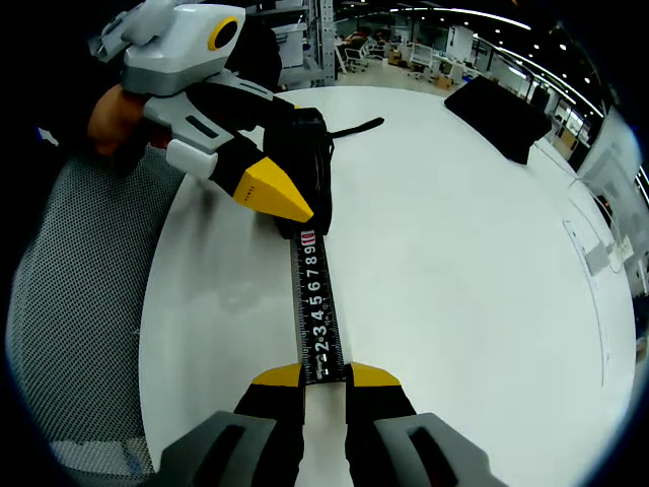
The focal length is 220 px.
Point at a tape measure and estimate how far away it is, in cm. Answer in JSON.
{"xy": [320, 349], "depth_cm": 10.9}
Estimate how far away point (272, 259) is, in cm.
16.4
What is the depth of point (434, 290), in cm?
14.6
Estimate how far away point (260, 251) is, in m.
0.168
